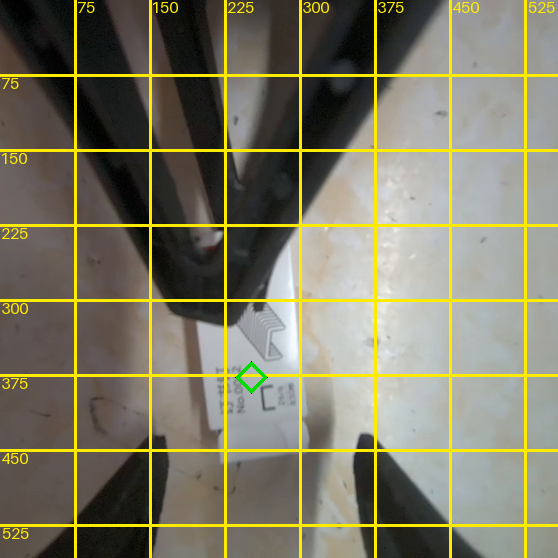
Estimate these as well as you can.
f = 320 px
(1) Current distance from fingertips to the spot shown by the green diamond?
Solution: 2.3 cm
